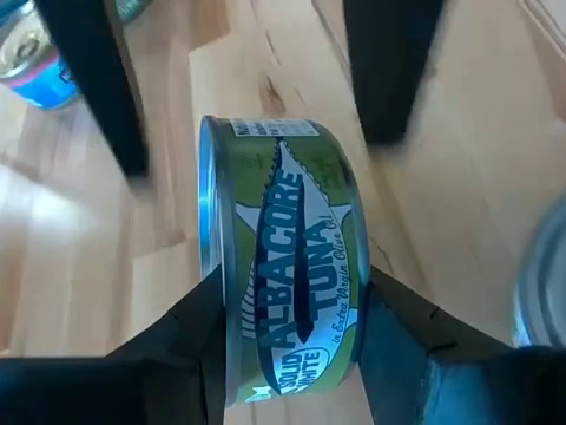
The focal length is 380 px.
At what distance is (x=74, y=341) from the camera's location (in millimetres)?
194

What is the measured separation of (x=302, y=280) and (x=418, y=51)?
2.05 inches

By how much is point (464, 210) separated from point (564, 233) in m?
0.044

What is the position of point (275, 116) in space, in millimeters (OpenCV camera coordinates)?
(-5, -53, 210)

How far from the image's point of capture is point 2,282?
23.4cm

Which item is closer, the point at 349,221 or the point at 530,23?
the point at 349,221

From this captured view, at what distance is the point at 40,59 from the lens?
261mm

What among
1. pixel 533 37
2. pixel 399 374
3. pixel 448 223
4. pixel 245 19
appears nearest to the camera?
pixel 399 374

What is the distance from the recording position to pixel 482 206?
153mm

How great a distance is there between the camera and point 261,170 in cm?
8.5

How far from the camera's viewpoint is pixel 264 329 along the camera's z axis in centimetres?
8.1

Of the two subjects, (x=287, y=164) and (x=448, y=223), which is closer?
(x=287, y=164)

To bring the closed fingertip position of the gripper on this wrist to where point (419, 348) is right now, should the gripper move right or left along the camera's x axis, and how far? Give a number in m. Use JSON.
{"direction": "right", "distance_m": 0.020}

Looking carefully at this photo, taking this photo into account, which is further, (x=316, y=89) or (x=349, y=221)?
(x=316, y=89)

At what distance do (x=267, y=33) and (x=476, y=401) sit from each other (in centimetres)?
23.8

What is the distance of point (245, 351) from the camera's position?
82 mm

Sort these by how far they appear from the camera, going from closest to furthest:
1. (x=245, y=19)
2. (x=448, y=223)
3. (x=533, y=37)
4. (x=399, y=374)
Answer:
(x=399, y=374), (x=448, y=223), (x=533, y=37), (x=245, y=19)

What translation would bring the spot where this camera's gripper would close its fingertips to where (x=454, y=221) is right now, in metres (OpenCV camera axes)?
(0.064, -0.017, 0.044)

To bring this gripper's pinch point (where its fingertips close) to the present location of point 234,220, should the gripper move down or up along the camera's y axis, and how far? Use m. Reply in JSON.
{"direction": "up", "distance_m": 0.018}

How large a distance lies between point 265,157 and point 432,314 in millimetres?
48

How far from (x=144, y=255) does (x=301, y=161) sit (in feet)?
0.468

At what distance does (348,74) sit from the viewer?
0.205 metres

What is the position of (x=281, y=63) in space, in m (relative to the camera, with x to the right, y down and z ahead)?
(-0.001, -0.088, 0.226)

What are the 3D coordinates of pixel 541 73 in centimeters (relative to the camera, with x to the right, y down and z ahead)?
(10.8, -5.8, 16.7)

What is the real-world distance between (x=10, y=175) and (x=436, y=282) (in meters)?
0.309

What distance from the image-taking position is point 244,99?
22.5cm

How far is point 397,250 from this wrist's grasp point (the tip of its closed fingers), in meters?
0.064
